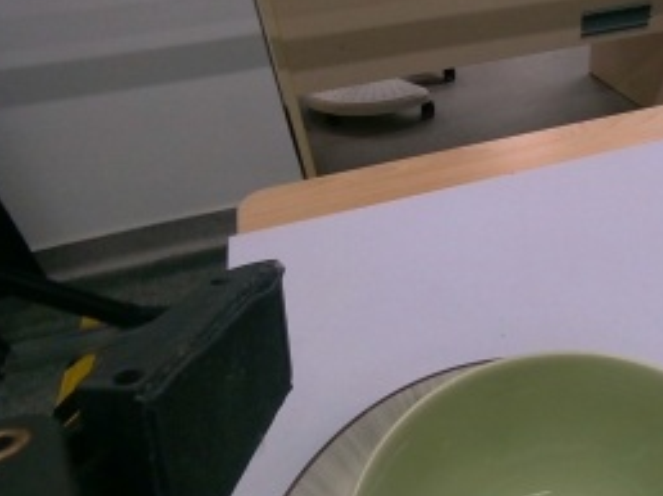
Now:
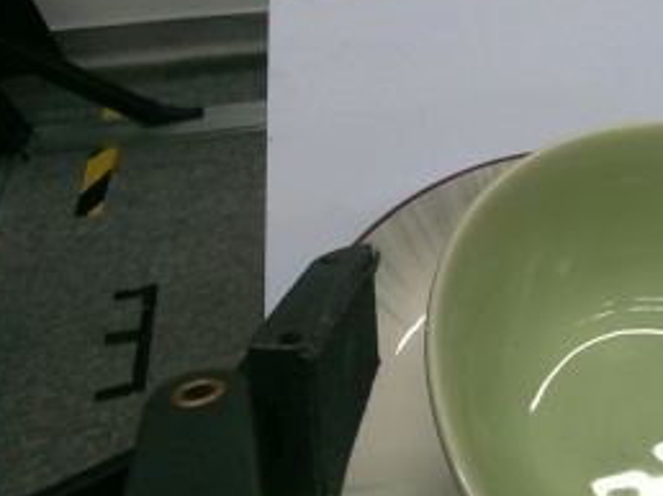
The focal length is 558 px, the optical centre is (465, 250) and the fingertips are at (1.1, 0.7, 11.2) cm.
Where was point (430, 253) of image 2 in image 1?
[359, 464]
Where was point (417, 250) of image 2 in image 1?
[349, 467]
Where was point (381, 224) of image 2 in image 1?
[319, 457]
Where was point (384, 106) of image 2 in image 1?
[328, 330]
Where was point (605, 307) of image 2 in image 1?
out of view
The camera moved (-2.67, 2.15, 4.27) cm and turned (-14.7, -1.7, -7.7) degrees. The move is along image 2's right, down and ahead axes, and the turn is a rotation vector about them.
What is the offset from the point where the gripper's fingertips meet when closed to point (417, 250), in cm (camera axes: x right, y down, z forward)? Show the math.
Match in image 1: (349, 467)
Lens distortion: small
Corrected for the turn = (349, 467) rotated by (14.7, 1.7, 7.7) degrees = (356, 299)
Parallax in x = 356 - 417 = -61 px
Pixels from centre = 356 - 465 = -109 px
Depth = (focal length * move right - pixels from centre * move ahead) / parallax = (558 * (-2.67) - (-109) * 4.27) / (-61) = (-1489.86 - (-465.43)) / (-61) = -1024.43 / (-61) = 16.8 cm
Right of the camera = (x - centre x) * depth / focal length = (417 - 465) * 16.8 / 558 = -1.4 cm
Down from the camera = (y - centre y) * depth / focal length = (250 - 250) * 16.8 / 558 = 0.0 cm
From the fingertips = (right, down, depth) - fingertips = (-1.4, 0.0, 16.8) - (1.1, 0.7, 11.2) = (-2.5, -0.7, 5.6) cm
Is that point where the fingertips would close? no
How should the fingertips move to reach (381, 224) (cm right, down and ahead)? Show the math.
Match in image 1: (319, 457)
Lens distortion: small
Corrected for the turn = (319, 457) rotated by (14.7, 1.7, 7.7) degrees = (328, 286)
Parallax in y = 286 - 224 = 62 px
Pixels from centre = 286 - 250 = 36 px
Depth = (focal length * move down - pixels from centre * move ahead) / parallax = (558 * 2.15 - 36 * 4.27) / 62 = (1199.7 - 153.72) / 62 = 1045.98 / 62 = 16.9 cm
Right of the camera = (x - centre x) * depth / focal length = (381 - 465) * 16.9 / 558 = -2.5 cm
Down from the camera = (y - centre y) * depth / focal length = (224 - 250) * 16.9 / 558 = -0.8 cm
From the fingertips = (right, down, depth) - fingertips = (-2.5, -0.8, 16.9) - (1.1, 0.7, 11.2) = (-3.6, -1.5, 5.7) cm
Is that point where the fingertips would close? no
